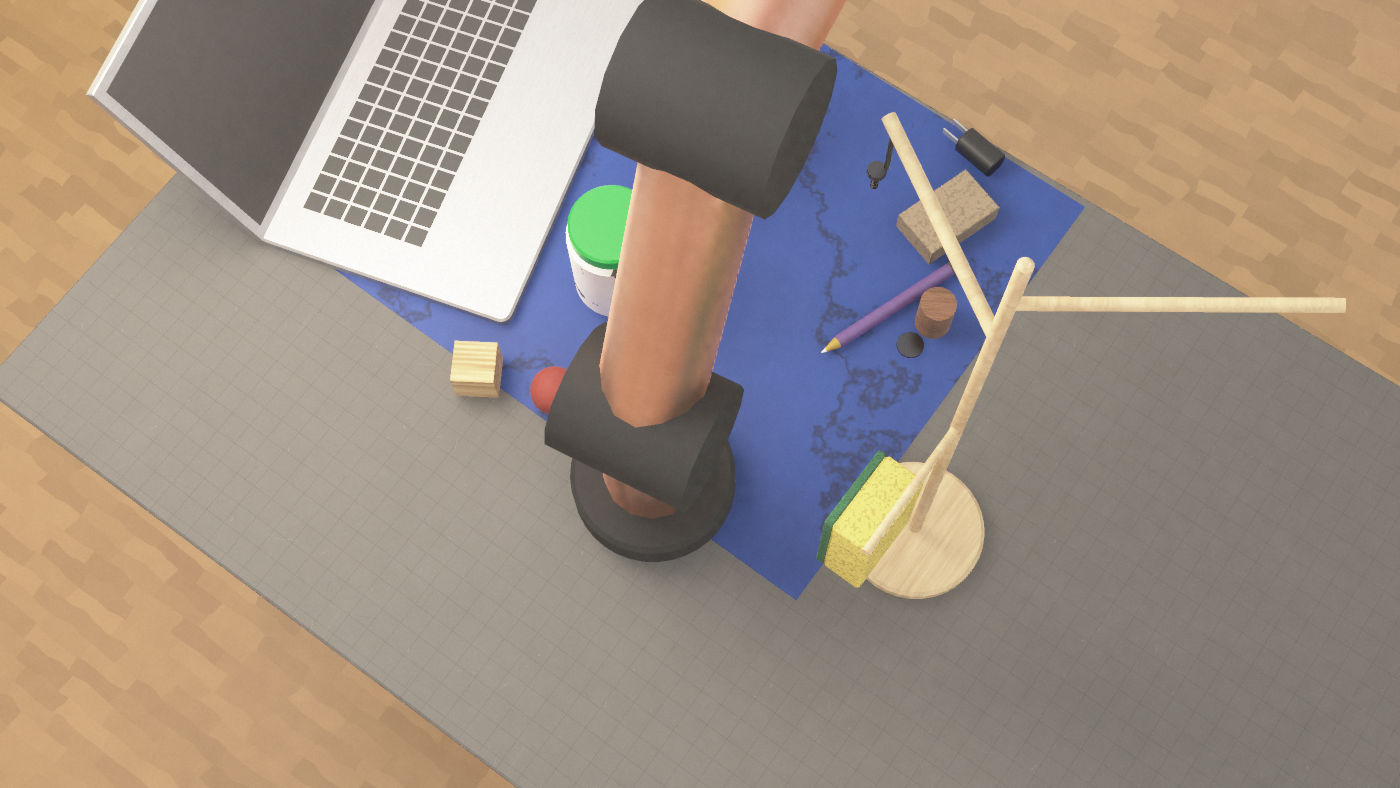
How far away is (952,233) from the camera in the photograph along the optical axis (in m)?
0.909

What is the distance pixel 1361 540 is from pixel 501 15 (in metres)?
0.859

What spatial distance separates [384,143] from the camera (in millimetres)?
1407

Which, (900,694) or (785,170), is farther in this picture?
(900,694)

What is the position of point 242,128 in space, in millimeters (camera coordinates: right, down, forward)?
(-381, -221, 1338)

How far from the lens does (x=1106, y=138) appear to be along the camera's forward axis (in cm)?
240.5

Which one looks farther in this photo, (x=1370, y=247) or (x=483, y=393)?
(x=1370, y=247)

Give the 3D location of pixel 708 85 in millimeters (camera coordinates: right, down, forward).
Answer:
(5, -171, 893)

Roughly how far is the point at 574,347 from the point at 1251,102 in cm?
147.6

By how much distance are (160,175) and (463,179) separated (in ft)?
3.887

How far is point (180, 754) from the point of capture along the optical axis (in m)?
2.113

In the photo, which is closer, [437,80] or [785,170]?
[785,170]

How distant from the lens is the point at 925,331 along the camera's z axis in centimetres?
134.2

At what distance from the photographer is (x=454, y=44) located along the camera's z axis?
1.440m

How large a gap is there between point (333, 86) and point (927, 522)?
644 mm

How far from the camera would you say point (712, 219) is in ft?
3.151

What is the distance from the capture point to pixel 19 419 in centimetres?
227.6
